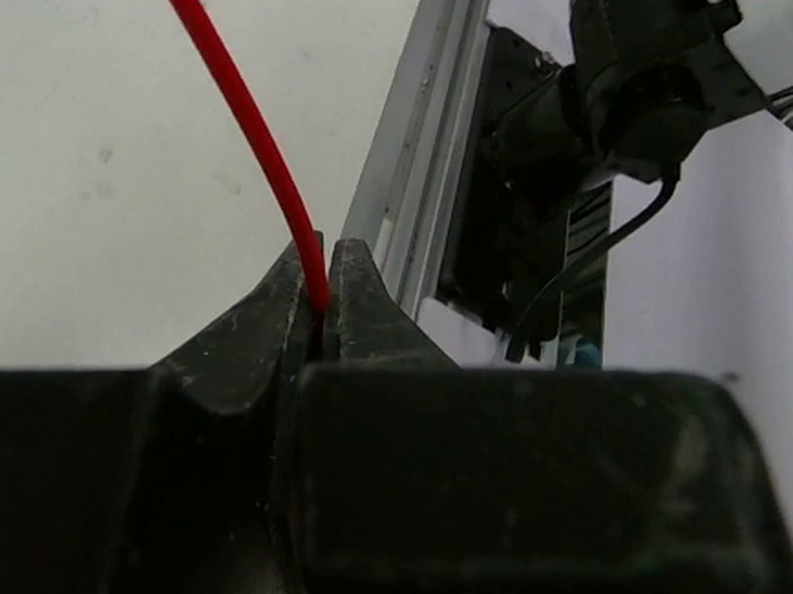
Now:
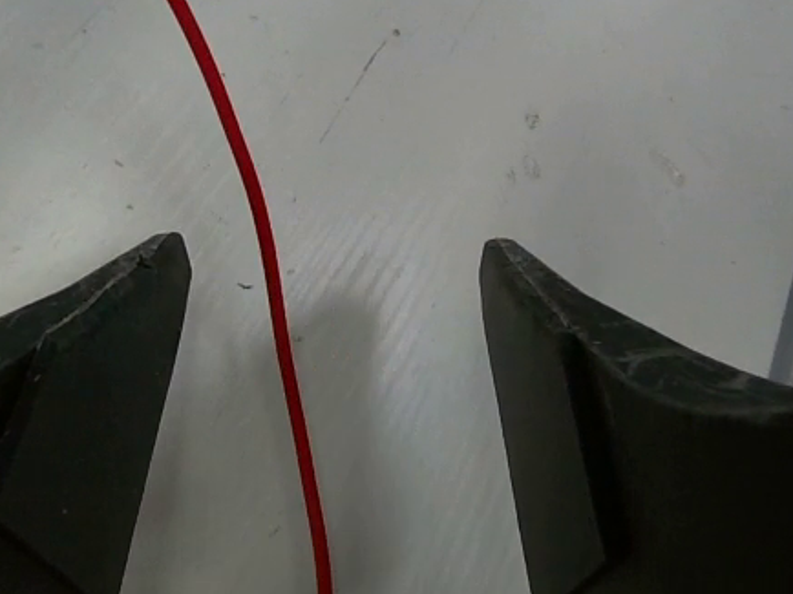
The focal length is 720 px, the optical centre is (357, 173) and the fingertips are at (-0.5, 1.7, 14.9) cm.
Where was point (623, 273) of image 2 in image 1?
[184, 260]
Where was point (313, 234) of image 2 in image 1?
out of view
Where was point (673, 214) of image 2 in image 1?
[229, 215]
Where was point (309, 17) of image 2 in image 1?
out of view
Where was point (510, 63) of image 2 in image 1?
[89, 114]
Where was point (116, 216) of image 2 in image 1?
out of view
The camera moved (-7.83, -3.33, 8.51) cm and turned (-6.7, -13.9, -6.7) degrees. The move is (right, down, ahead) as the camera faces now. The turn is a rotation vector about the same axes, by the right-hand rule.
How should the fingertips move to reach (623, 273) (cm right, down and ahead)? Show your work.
Match in image 1: (184, 260)
Lens distortion: small
Without the rotation = (184, 260) rotated by (6.7, 13.9, 6.7) degrees = (358, 164)
Shift in x = 358 - 623 = -265 px
Pixels from centre = 358 - 357 = 1 px
Depth = (focal length × move right - pixels from centre × move ahead) / shift = (720 × (-7.83) - 1 × 8.51) / (-265) = (-5637.6 - 8.51) / (-265) = -5646.11 / (-265) = 21.3 cm
Right of the camera = (x - centre x) × depth / focal length = (623 - 357) × 21.3 / 720 = 7.9 cm
Down from the camera = (y - centre y) × depth / focal length = (273 - 173) × 21.3 / 720 = 3.0 cm
Offset = (right, down, depth) - fingertips = (7.9, 3.0, 21.3) - (-0.5, 1.7, 14.9) = (8.4, 1.3, 6.4) cm
Between the fingers? no
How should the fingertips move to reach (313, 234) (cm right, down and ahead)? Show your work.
Match in image 1: out of view, so can't triangulate
Depth ≈ 17.9 cm
Right of the camera = (x - centre x) × depth / focal length = (313 - 357) × 17.9 / 720 = -1.1 cm
Down from the camera = (y - centre y) × depth / focal length = (234 - 173) × 17.9 / 720 = 1.5 cm
Offset = (right, down, depth) - fingertips = (-1.1, 1.5, 17.9) - (-0.5, 1.7, 14.9) = (-0.6, -0.2, 3.0) cm
Between the fingers? no
